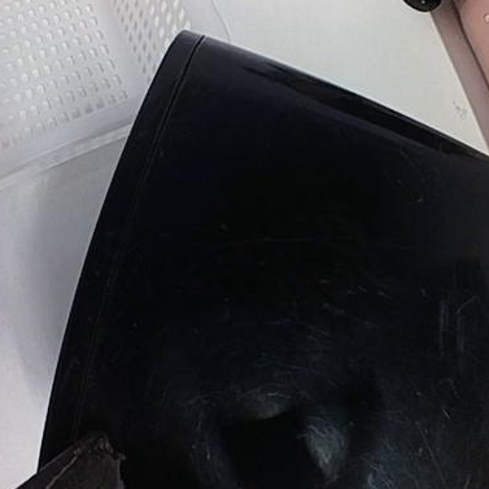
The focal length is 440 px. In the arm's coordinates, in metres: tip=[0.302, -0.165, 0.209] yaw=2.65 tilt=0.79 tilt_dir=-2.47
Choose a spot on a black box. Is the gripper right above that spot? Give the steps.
Black box: at (330, 257)
Where the gripper would land: (273, 447)
Gap right in the picture ~ 0.016 m
Gap up in the picture ~ 0.054 m
Picture right, in the arm's axes = (cos(yaw), sin(yaw)) = (cos(2.65), sin(2.65)) = (-0.882, 0.472)
Picture up, in the arm's axes = (-sin(yaw), cos(yaw)) = (-0.472, -0.882)
Move = gap right * picture right + gap up * picture up = 0.016 * (-0.882, 0.472) + 0.054 * (-0.472, -0.882) = (-0.040, -0.040) m
New position = tip + move = (0.302, -0.165) + (-0.040, -0.040) = (0.262, -0.205) m
Distance to move = sqrt((-0.040)**2 + (-0.040)**2) = 0.057 m
Lined up (within 0.02 m)? 0.057 >= 0.02, so no
